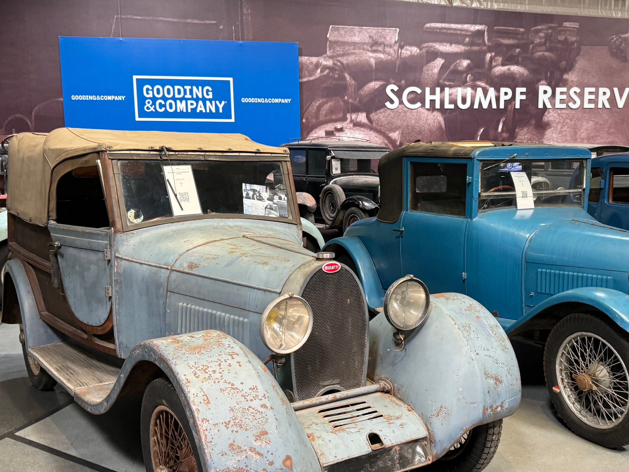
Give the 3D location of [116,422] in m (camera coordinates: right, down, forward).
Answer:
(-1.15, 1.10, 3.99)

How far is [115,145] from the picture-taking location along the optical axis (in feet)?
12.0

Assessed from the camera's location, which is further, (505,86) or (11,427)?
(505,86)

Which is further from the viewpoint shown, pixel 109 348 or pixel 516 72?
pixel 516 72

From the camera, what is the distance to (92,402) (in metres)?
3.16

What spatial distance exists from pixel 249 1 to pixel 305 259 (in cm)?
965

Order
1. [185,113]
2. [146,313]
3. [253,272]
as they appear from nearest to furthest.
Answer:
[253,272] → [146,313] → [185,113]

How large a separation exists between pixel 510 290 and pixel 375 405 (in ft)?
6.04

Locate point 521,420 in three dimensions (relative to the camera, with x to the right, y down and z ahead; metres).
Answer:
(1.24, 1.11, 3.84)

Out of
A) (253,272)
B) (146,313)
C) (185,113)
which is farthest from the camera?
(185,113)

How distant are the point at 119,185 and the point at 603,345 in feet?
9.01

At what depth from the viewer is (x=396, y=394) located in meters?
2.90

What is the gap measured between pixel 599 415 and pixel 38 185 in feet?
11.9

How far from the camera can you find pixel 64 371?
375 centimetres

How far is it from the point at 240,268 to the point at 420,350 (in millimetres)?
871

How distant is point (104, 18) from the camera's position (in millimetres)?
11536

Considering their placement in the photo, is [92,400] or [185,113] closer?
[92,400]

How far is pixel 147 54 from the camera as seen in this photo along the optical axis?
36.9 ft

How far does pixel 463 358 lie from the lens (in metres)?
2.77

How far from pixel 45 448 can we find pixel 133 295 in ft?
3.24

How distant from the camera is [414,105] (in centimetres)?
1198

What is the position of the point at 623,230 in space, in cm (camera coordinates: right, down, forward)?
(203, -4, 419)

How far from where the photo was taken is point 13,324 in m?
6.42
